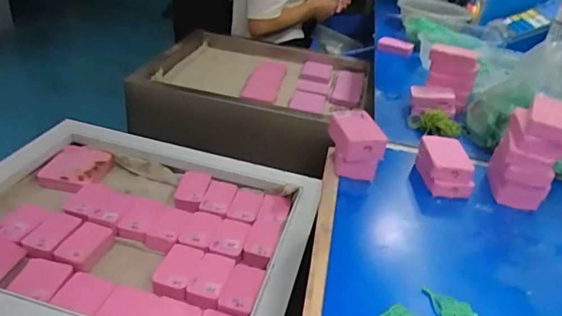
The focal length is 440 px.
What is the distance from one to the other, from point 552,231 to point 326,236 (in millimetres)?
248

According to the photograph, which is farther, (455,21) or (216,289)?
(455,21)

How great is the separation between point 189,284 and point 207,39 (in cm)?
80.8

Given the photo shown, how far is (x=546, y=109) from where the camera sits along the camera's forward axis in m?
0.45

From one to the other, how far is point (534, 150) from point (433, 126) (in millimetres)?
174

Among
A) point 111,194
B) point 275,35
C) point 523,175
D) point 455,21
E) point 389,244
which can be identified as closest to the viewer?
point 389,244

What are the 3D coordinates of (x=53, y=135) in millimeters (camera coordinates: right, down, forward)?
(-402, -39, 780)

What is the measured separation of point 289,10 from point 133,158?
25.01 inches

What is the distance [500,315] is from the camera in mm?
367

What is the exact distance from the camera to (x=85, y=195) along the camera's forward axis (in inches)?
28.11

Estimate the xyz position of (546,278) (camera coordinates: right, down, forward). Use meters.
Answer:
(0.247, 0.112, 0.410)

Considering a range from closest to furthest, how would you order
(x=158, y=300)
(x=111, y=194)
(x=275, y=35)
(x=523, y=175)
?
(x=523, y=175) → (x=158, y=300) → (x=111, y=194) → (x=275, y=35)

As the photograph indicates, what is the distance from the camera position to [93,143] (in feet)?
2.58

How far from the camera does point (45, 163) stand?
0.74 meters

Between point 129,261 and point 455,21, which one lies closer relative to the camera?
point 129,261

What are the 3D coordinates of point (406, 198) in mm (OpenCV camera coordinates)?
(140, 45, 493)

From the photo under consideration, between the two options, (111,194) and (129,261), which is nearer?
(129,261)

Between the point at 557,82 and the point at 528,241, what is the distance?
0.776 feet

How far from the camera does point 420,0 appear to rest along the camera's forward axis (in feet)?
3.92

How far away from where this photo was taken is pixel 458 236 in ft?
1.47

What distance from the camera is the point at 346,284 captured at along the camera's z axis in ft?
1.24

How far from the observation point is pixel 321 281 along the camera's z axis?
37.3 cm

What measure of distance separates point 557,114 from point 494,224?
0.421 feet
